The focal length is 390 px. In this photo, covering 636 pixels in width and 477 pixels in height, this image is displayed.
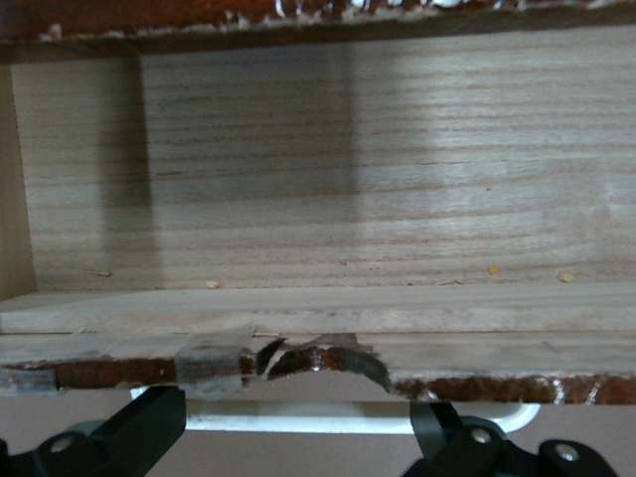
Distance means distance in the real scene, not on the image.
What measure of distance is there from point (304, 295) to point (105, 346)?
0.229 ft

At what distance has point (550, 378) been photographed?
3.54 inches

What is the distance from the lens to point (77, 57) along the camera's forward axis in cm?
16.7

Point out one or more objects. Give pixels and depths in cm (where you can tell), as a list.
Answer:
- handle (298, 416): 18.4 cm
- pale wood tray floor (328, 169)

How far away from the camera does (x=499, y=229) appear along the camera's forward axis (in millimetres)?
164

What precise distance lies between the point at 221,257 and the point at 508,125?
13.5cm

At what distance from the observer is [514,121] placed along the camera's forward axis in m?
0.158

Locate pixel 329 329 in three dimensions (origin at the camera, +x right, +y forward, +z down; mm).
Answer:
(3, 121, 27)

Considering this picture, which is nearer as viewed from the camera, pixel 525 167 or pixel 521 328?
pixel 521 328

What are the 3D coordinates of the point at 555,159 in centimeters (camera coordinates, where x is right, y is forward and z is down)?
(9.7, 15.9, -3.5)

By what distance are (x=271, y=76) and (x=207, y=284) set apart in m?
0.095

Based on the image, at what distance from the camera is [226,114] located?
166 mm

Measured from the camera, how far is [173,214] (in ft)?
0.569

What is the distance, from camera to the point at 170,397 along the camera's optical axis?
0.451 feet

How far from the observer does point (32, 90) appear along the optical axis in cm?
17.2

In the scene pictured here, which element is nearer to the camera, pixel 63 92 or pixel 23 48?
pixel 23 48

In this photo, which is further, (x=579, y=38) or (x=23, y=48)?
(x=579, y=38)

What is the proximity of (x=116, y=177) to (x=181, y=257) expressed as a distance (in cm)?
4.7
